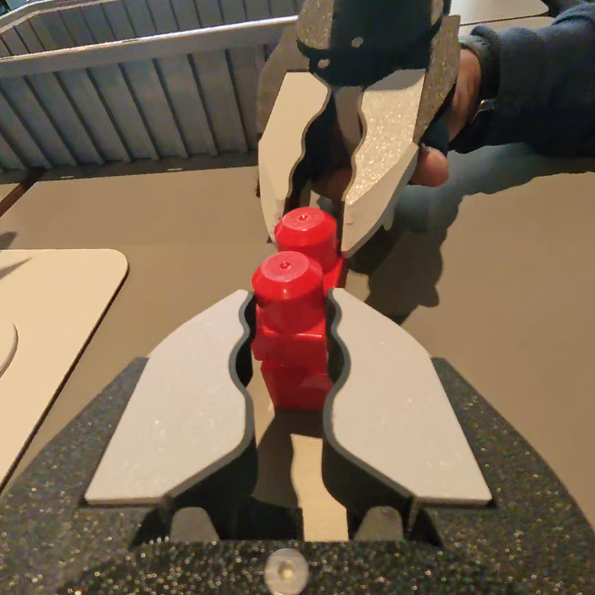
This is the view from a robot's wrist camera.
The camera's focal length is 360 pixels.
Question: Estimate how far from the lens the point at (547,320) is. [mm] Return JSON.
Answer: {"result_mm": 203}

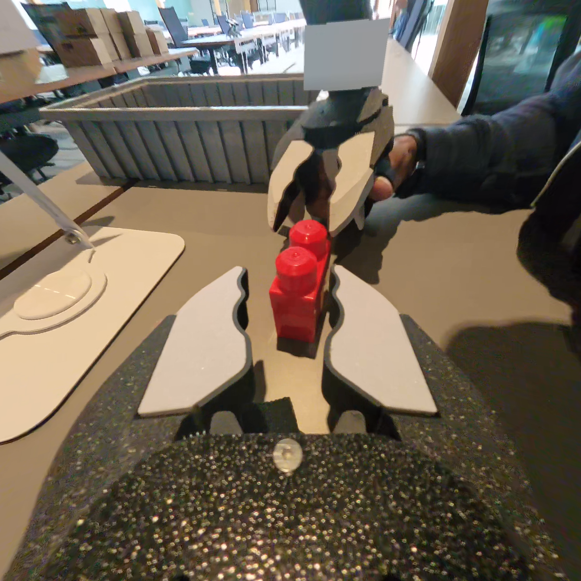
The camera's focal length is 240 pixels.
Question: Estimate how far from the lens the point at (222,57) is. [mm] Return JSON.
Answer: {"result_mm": 3684}

